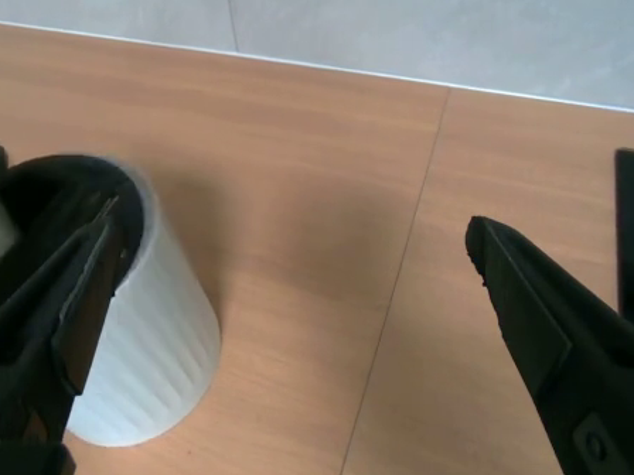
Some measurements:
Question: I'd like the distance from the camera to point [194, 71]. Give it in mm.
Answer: roughly 697 mm

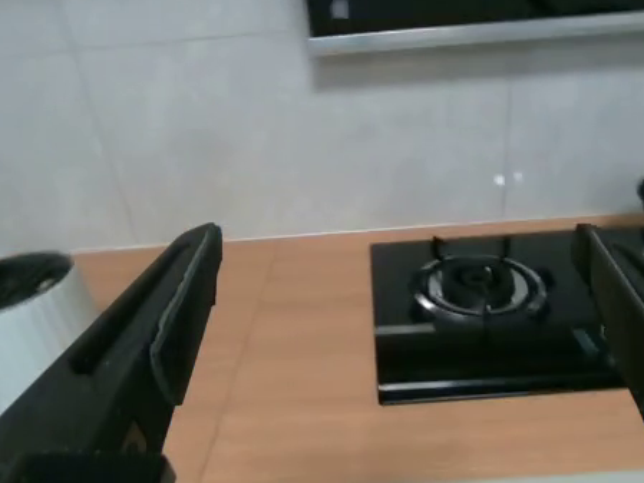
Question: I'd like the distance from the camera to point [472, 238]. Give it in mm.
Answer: roughly 896 mm

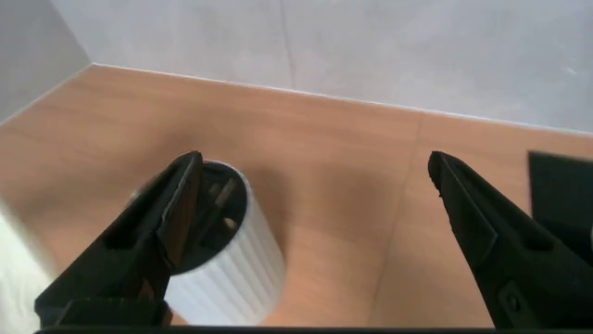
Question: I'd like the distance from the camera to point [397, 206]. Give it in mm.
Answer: roughly 538 mm

